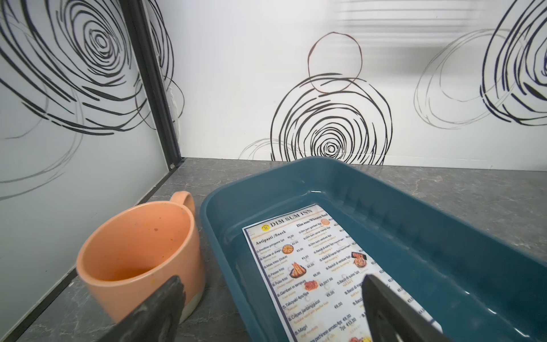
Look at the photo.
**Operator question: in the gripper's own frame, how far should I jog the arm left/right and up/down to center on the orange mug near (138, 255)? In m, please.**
Move the gripper 0.147 meters left and 0.083 meters down.

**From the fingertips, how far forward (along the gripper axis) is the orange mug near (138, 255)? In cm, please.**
That'd be 8.8 centimeters.

